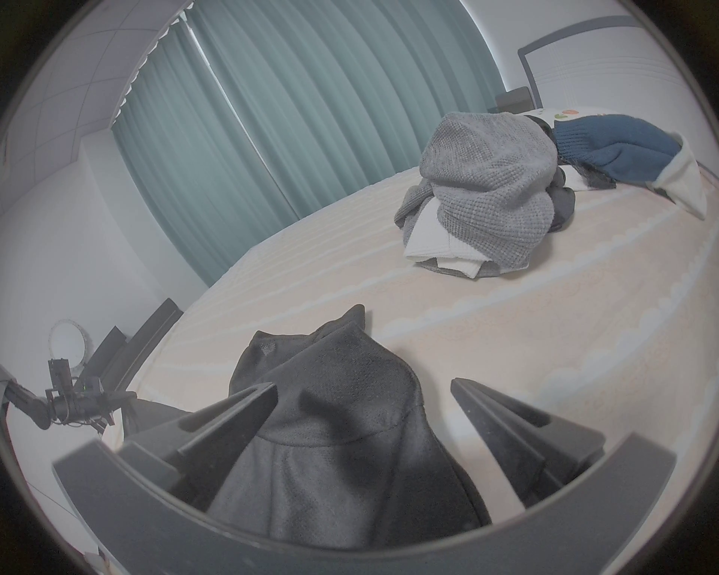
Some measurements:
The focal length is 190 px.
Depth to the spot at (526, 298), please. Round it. Relative to the camera, the spot at (526, 298) sits at a depth of 0.11 m.
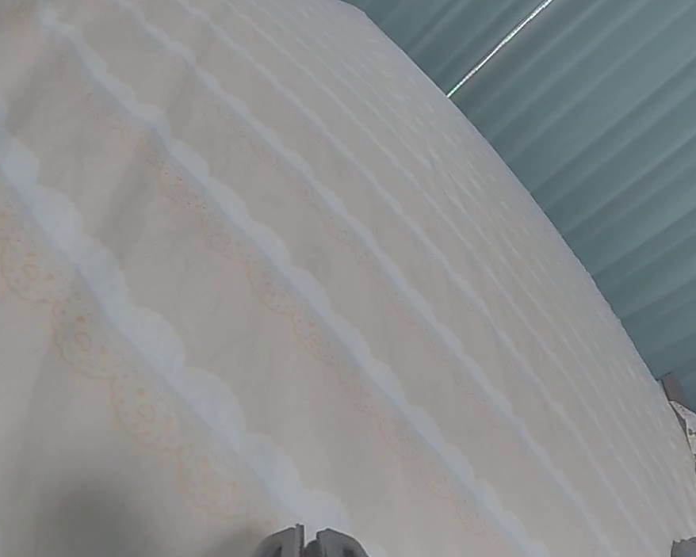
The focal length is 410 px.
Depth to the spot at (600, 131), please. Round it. Relative to the camera, the spot at (600, 131) sits at a depth of 1.20 m.
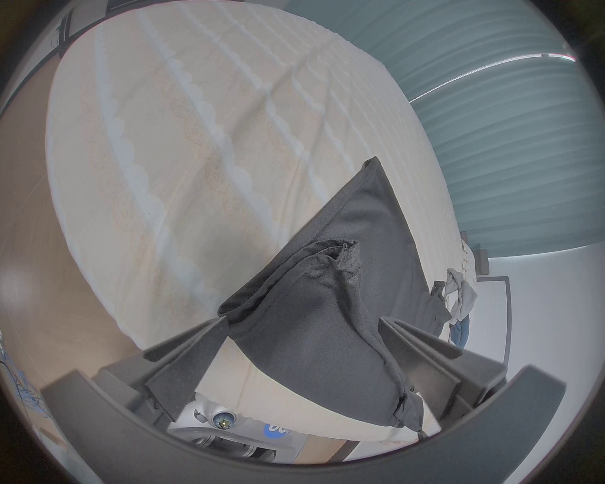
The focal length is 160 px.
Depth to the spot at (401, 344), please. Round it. Relative to the camera, the spot at (401, 344) sits at a depth of 0.06 m.
